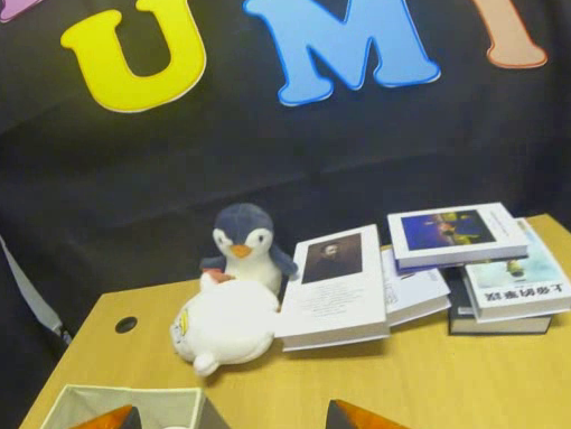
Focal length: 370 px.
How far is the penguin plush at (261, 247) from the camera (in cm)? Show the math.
True span ≈ 14.5 cm
Endpoints: (213, 231), (290, 258)
Span in the image = √((290 − 213)² + (258 − 231)²) = 82 px
Distance = focal length × true span / span in the image = 370 × 14.5 / 82 = 65.4 cm
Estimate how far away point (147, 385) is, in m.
0.614
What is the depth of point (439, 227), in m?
0.579
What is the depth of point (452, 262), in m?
0.517
